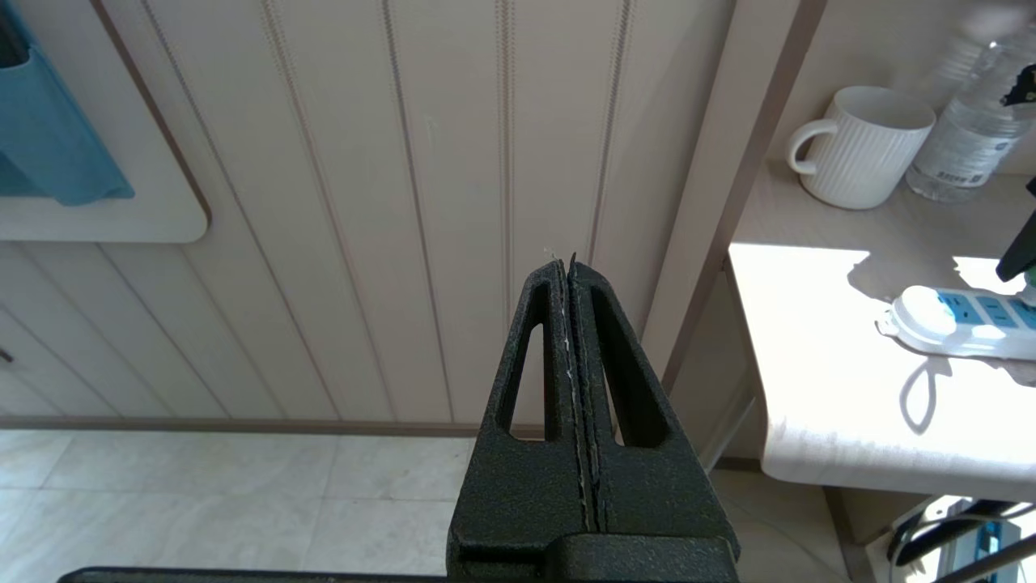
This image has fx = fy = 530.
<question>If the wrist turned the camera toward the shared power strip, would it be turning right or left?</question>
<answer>Right.</answer>
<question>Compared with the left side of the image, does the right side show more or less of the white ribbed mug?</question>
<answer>More.</answer>
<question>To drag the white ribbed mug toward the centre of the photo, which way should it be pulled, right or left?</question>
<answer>Left.</answer>
